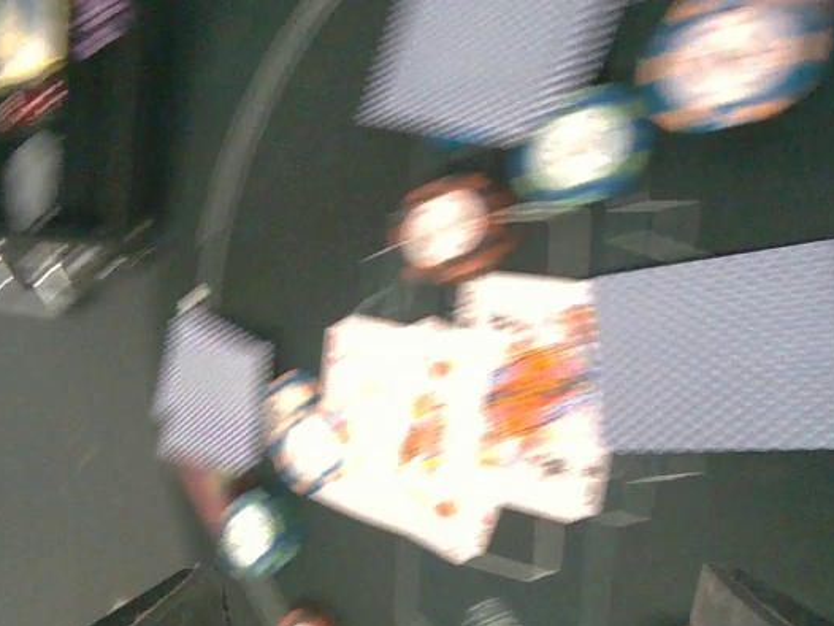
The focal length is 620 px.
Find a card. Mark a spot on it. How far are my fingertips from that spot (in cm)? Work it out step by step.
Where the fingertips would meet: pixel (460, 598), depth ≈ 9.6 cm
Card: pixel (549, 455), depth ≈ 23.4 cm
Forward = object depth - fingertip depth = 23.4 - 9.6 = 13.8 cm
Right of the fingertips ≈ 3.7 cm
Down from the fingertips ≈ -0.6 cm
Total distance = √(forward² + right² + down²) = √(13.8² + 3.7² + (-0.6)²) = 14.3 cm
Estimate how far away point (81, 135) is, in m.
0.389
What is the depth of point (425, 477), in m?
0.265
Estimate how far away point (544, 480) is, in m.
0.235
